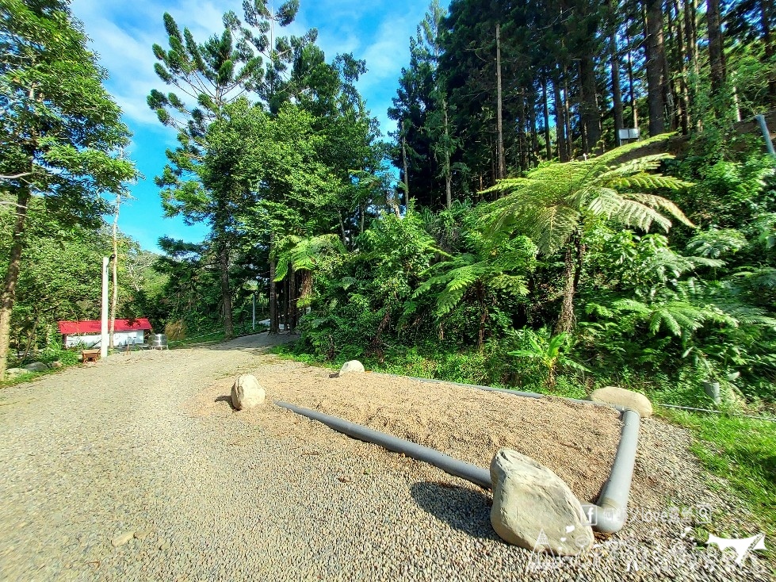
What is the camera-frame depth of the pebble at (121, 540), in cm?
197.6
